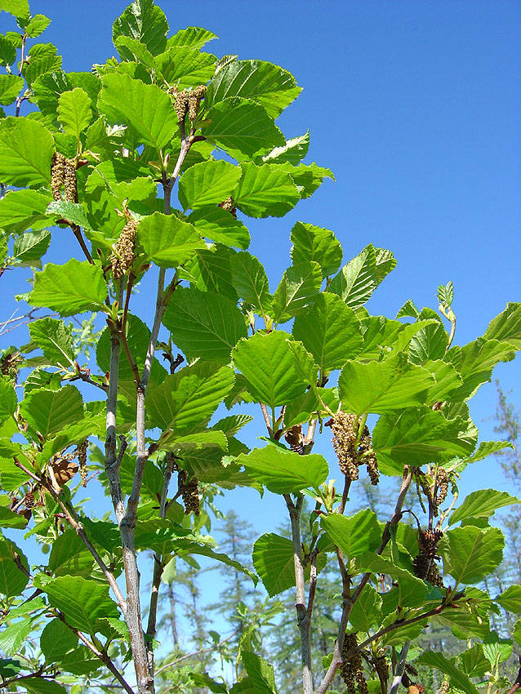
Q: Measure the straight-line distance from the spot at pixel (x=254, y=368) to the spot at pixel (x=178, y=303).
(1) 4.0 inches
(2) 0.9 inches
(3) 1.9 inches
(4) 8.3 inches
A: (1)
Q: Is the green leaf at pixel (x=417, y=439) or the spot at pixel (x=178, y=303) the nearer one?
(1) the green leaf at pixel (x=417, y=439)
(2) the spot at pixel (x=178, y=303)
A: (1)
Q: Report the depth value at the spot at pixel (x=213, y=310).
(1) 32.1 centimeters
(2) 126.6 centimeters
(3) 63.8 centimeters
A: (3)
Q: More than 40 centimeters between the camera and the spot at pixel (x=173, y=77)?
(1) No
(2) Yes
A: (2)
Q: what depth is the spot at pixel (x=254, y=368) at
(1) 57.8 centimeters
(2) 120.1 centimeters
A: (1)
